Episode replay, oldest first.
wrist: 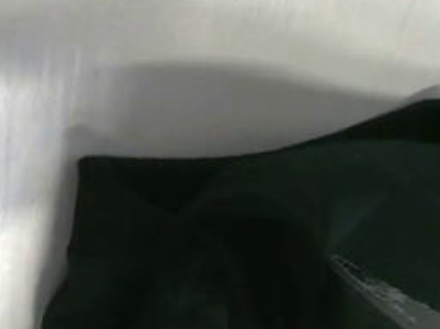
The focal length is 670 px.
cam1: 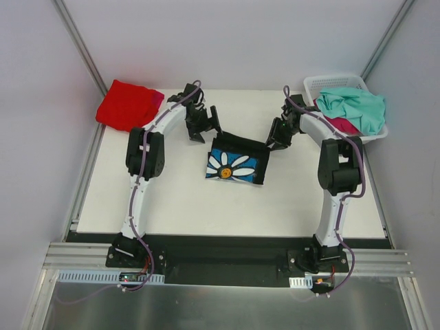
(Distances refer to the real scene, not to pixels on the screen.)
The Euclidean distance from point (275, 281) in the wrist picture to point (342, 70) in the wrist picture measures 2.8 inches.
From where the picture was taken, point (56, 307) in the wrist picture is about 6.8 inches away.
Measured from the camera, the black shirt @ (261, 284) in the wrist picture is 6.1 inches away.
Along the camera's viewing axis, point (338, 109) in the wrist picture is 8.1 inches out.
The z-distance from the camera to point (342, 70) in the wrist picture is 7.7 inches.
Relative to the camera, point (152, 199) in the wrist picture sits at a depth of 6.4 inches.
